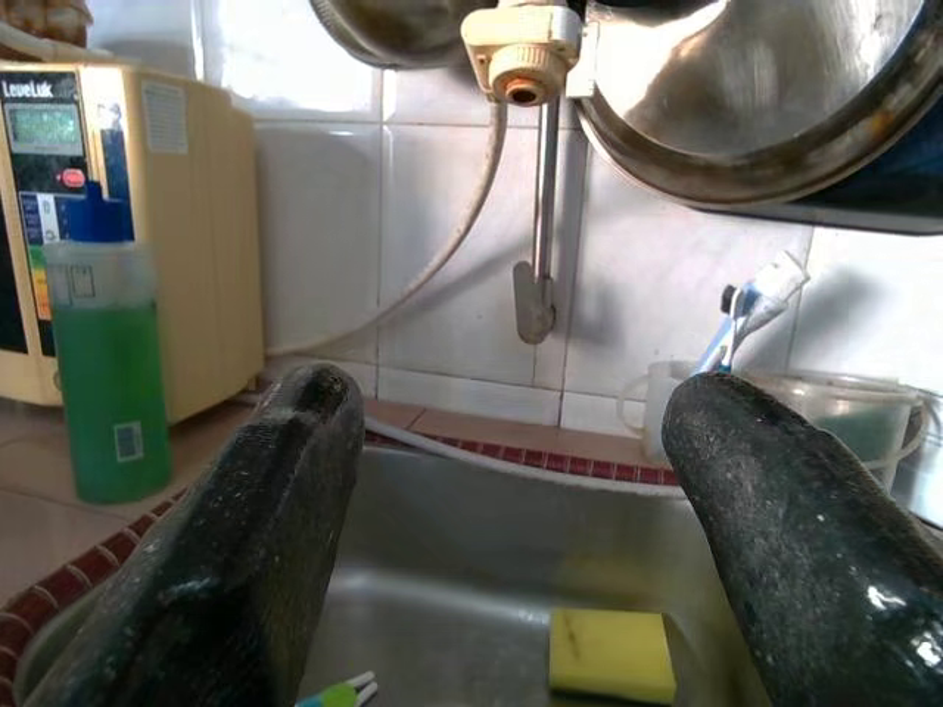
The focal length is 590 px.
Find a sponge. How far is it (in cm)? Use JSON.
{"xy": [610, 657], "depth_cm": 46.0}
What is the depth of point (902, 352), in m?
0.472
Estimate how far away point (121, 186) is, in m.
0.428
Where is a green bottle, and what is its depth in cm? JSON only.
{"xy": [103, 354], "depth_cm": 37.4}
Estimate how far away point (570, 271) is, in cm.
54.5
